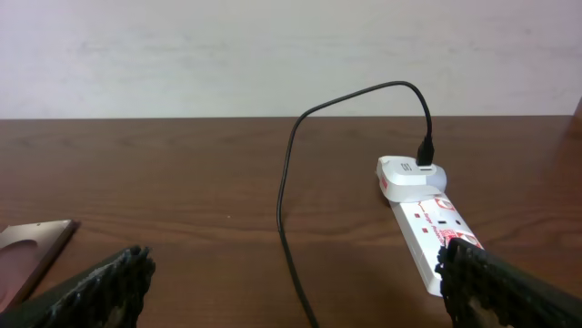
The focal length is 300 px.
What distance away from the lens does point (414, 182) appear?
32.8cm

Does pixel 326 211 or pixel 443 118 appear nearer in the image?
pixel 326 211

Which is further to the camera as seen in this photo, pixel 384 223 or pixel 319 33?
pixel 319 33

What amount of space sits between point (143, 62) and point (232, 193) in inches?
14.08

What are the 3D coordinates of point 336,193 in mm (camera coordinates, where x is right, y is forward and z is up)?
(64, 398, -42)

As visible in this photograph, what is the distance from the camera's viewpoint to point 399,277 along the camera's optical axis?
283mm

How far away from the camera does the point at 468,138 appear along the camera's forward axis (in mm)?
526

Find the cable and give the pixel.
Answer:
(281,197)

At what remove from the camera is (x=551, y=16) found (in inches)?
20.47

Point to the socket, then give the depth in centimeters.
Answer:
(427,219), 31.6 centimeters

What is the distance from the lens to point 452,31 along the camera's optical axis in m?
0.54

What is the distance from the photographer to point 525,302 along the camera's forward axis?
0.202ft

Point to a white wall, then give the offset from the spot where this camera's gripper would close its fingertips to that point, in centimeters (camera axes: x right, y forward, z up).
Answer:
[272, 55], offset (-3.0, 46.9, 24.0)

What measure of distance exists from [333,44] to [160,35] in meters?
0.32

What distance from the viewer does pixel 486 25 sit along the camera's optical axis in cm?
53.0

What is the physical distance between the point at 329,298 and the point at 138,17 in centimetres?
56.0

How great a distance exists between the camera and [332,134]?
1.806 feet

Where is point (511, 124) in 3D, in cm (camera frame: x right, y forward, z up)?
(43.5, 57.0, 7.5)

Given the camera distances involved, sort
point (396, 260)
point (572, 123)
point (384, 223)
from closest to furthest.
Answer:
point (396, 260)
point (384, 223)
point (572, 123)

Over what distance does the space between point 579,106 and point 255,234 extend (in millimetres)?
713
